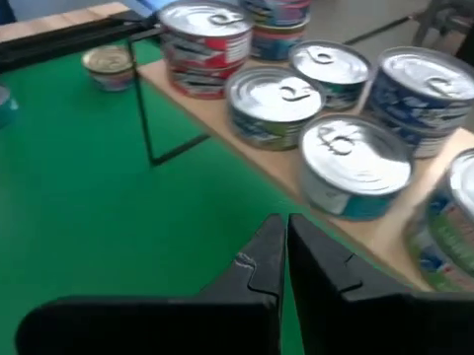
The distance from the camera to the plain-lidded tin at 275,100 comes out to 0.267 metres.
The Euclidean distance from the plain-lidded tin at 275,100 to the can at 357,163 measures 0.088 metres.
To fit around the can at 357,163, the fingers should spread 0.080 metres.
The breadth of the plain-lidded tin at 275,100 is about 0.076 metres.
